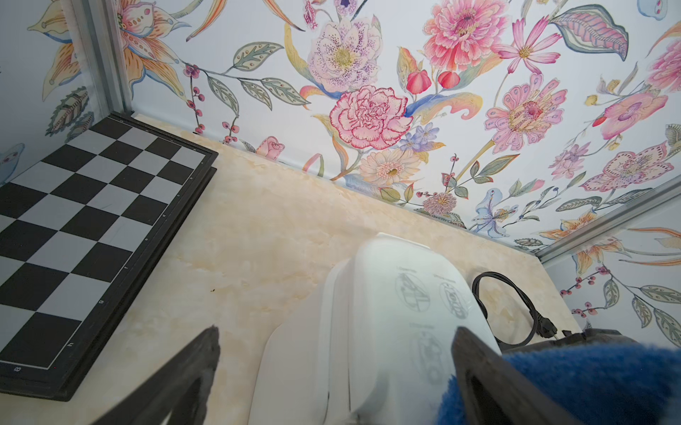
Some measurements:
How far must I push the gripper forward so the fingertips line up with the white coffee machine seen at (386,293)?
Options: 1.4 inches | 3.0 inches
1.4 inches
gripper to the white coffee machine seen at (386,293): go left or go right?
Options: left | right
right
